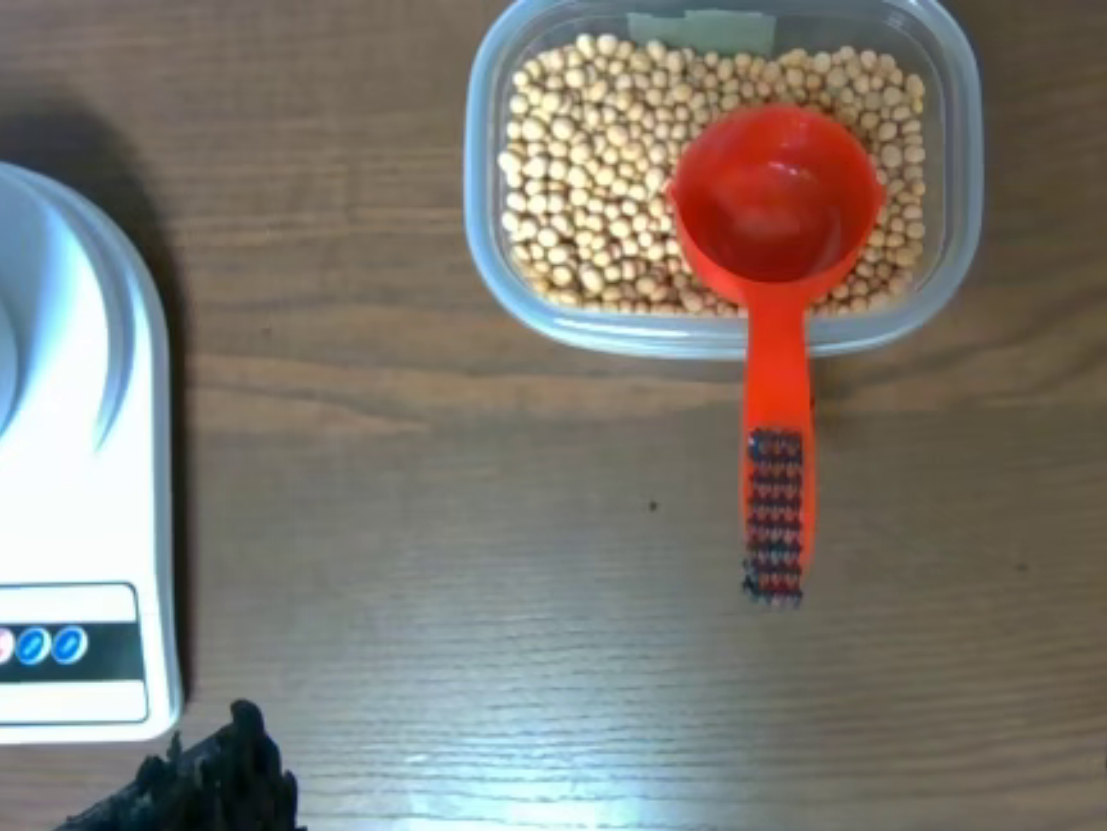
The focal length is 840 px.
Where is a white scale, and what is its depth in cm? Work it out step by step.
Position in the image: (14, 562)
Endpoints: (19, 170), (19, 742)
Size in pixels = 742 - 170 = 572 px
Actual size ≈ 21.5 cm
Distance from the camera = focal length · actual size / size in pixels = 840 · 21.5 / 572 = 31.6 cm
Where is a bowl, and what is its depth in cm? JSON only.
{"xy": [695, 334], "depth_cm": 25.4}
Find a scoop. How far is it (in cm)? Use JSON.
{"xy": [775, 191], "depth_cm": 27.3}
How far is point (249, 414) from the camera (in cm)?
33.1
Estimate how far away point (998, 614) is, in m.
0.322
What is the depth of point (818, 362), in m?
0.326
